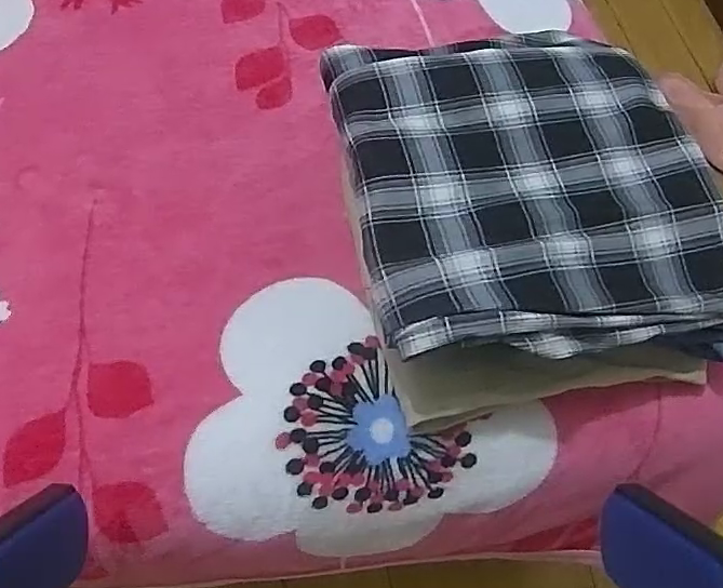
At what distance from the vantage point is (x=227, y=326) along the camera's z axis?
1.803 feet

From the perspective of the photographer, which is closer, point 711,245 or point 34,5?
point 711,245

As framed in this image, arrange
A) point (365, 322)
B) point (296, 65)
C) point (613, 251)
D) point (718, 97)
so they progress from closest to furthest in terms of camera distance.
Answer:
point (613, 251), point (365, 322), point (296, 65), point (718, 97)

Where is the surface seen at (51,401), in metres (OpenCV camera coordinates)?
(-0.212, 0.073, 0.515)

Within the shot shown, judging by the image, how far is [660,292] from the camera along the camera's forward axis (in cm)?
47.3

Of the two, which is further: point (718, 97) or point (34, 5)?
point (718, 97)

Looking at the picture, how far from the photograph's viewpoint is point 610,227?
484mm

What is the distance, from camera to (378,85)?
51.7 centimetres

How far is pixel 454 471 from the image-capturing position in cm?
52.5

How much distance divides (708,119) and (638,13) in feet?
1.023

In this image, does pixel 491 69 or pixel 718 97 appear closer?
pixel 491 69

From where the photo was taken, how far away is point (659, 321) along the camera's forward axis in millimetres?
470

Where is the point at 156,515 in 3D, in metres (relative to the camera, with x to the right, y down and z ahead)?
(-0.134, 0.145, 0.499)

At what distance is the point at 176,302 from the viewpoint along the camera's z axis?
1.831 ft

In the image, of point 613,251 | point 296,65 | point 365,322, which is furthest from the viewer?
point 296,65

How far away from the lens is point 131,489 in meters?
0.496

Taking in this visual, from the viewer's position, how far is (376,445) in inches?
20.42

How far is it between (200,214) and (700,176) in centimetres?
36.3

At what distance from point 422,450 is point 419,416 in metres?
0.037

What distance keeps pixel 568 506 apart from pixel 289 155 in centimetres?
34.5

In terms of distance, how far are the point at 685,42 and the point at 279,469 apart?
130.7 centimetres

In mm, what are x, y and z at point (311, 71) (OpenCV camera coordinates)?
(-43, -193, 674)

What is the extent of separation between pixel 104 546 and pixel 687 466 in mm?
420
